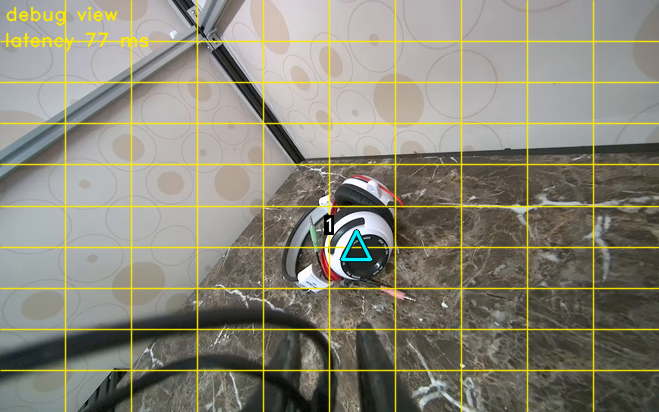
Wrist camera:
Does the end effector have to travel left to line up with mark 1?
No
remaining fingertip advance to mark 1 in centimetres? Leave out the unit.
17.5
